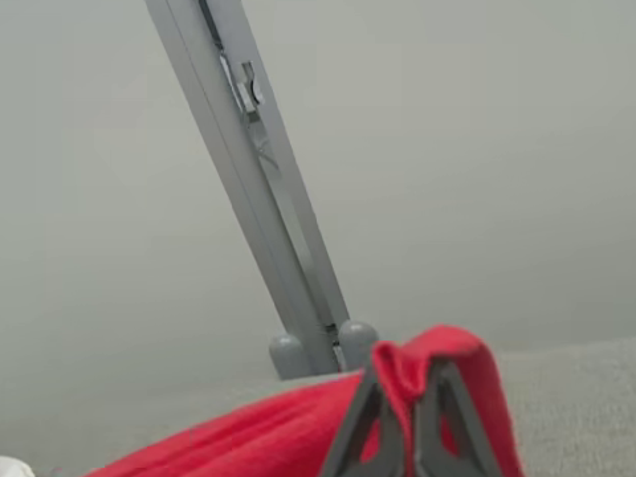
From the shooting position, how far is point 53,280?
745 millimetres

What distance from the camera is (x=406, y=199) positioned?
59.8cm

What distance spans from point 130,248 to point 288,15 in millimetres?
288

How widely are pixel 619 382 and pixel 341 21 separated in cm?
37.2

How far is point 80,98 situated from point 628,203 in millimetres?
491

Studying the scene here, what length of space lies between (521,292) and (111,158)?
40.5cm

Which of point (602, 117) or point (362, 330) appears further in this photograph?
point (362, 330)

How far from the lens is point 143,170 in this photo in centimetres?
65.3

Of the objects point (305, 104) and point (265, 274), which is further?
point (265, 274)

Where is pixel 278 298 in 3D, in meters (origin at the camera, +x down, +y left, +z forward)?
(0.062, 0.040, 0.678)

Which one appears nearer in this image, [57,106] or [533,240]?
[533,240]

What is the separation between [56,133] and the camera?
660 mm

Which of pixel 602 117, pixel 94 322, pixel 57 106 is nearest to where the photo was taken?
pixel 602 117

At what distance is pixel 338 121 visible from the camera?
58.5 cm

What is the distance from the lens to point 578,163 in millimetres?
533

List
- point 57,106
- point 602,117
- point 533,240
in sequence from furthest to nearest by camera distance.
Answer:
point 57,106 > point 533,240 > point 602,117

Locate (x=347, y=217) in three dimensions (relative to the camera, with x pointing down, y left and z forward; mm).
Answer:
(-18, -28, 626)

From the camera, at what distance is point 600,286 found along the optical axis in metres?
0.575

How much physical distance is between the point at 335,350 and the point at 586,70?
0.365m

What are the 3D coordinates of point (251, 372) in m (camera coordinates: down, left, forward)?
(0.149, 0.075, 0.727)

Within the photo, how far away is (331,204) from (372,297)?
0.344 ft

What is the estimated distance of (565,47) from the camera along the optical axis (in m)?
0.499

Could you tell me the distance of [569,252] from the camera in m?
0.570
